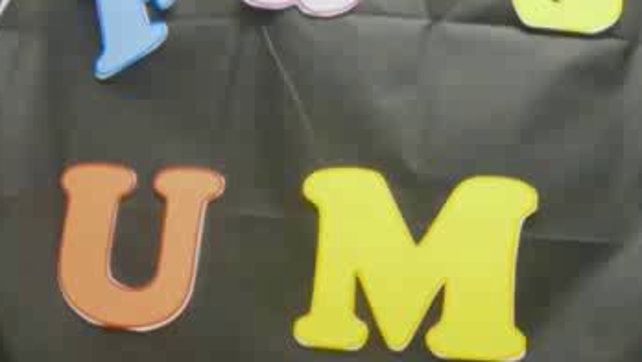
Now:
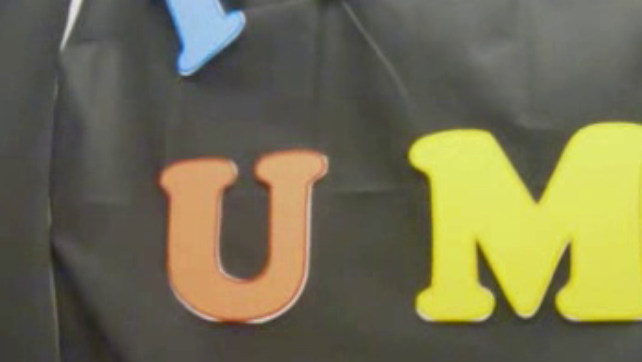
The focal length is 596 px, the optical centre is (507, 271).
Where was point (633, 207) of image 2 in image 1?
[506, 258]
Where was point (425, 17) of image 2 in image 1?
[337, 54]
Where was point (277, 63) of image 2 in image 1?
[191, 79]
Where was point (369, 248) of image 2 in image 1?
[254, 270]
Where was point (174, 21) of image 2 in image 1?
[100, 22]
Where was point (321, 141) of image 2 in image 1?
[222, 161]
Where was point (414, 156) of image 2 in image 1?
[307, 187]
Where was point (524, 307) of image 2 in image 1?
[396, 341]
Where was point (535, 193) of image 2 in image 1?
[416, 235]
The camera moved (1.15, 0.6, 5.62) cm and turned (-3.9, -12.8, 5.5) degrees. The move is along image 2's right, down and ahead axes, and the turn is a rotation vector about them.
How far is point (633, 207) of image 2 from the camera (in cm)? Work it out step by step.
In image 1: (506, 258)
Lens distortion: too large to triangulate
Depth ≈ 81.1 cm
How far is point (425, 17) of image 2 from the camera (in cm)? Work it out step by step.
In image 1: (337, 54)
Lens distortion: too large to triangulate
Depth ≈ 85.1 cm
